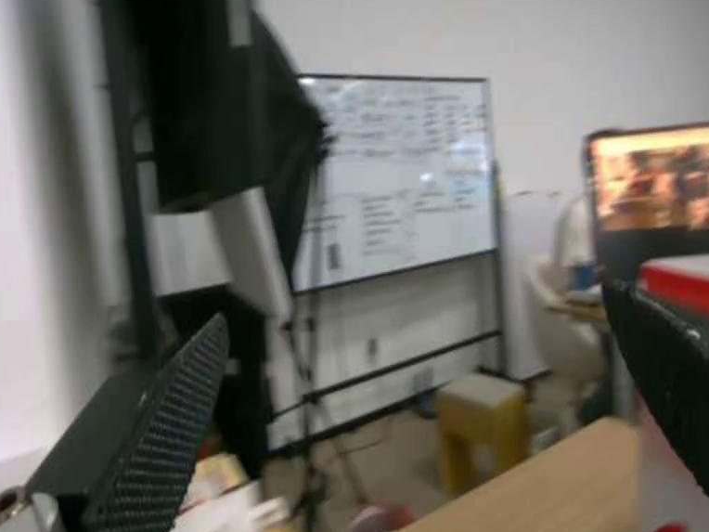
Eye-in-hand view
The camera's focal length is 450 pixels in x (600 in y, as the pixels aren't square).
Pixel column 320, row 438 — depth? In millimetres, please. 2772 millimetres
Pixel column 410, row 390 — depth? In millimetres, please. 3065 millimetres
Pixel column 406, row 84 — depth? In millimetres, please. 2723 millimetres
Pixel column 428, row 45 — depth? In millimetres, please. 2887 millimetres
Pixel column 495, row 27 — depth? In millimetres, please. 3109 millimetres
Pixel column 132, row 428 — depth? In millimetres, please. 82 millimetres
